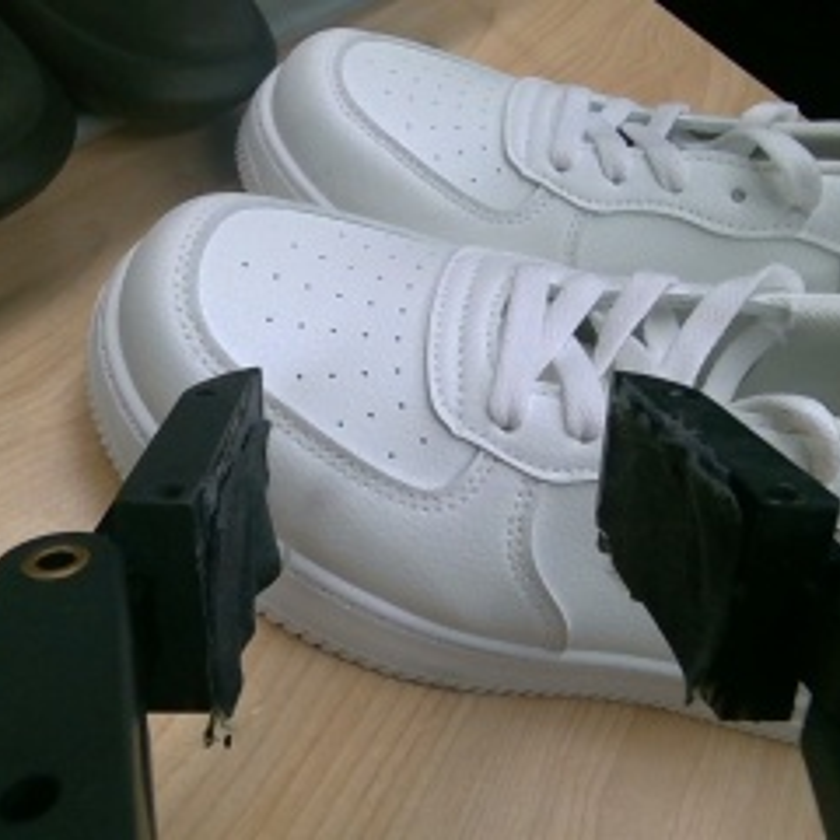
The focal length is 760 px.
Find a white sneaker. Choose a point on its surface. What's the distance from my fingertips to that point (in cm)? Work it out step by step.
Where the fingertips would meet: at (428, 433), depth: about 11.2 cm
White sneaker: at (435, 376), depth: about 16.3 cm
Ahead = object depth - fingertip depth = 16.3 - 11.2 = 5.1 cm
Right of the fingertips: about 0.6 cm
Down from the fingertips: about -1.1 cm
Distance = sqrt(ahead^2 + right^2 + down^2) = sqrt(5.1^2 + 0.6^2 + (-1.1)^2) = 5.3 cm
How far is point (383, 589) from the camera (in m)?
0.163
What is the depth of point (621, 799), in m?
0.199
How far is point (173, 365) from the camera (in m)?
0.164
